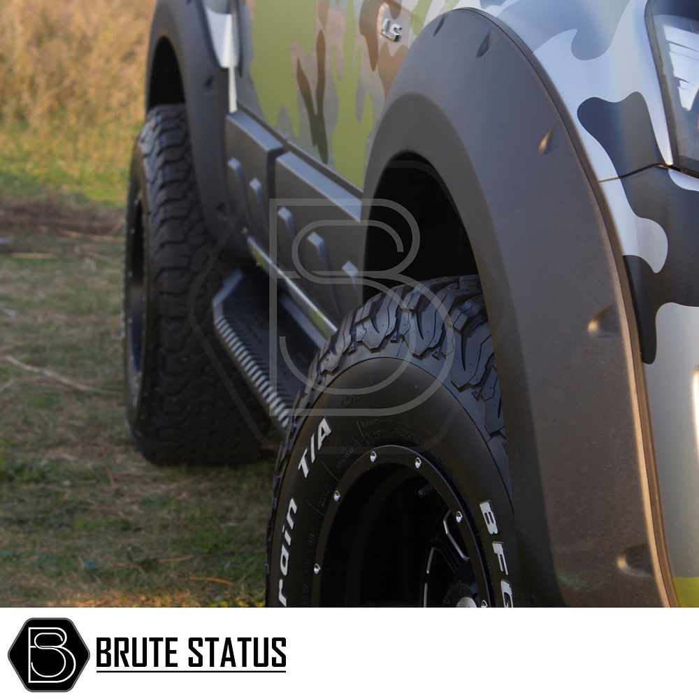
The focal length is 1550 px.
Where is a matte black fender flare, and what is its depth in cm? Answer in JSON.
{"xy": [541, 303], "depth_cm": 198.0}
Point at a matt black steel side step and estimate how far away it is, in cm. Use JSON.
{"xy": [265, 340], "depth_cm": 346.4}
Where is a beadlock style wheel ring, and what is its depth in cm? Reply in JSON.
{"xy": [402, 530], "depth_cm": 253.1}
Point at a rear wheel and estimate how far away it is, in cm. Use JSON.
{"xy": [177, 314], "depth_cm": 379.6}
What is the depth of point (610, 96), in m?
1.95
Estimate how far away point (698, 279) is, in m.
1.89
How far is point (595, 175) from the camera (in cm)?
193.7
